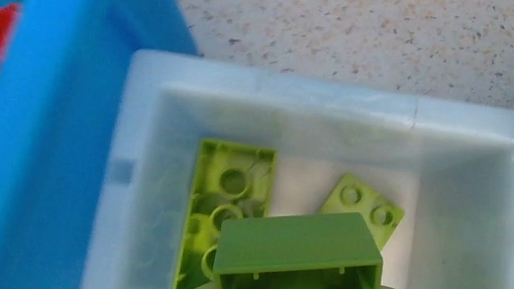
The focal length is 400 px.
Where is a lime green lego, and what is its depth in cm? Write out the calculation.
Position in the image: (350, 196)
Endpoints: (332, 190), (393, 231)
Size in the image = √((393 − 332)² + (231 − 190)²) = 73 px
Physical size ≈ 3.2 cm
Depth = focal length × physical size ÷ size in the image = 400 × 3.2 ÷ 73 = 17.5 cm
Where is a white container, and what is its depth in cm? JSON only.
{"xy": [463, 166], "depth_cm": 13.9}
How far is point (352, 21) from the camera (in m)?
0.20
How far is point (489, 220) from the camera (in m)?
0.12
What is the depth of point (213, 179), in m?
0.16
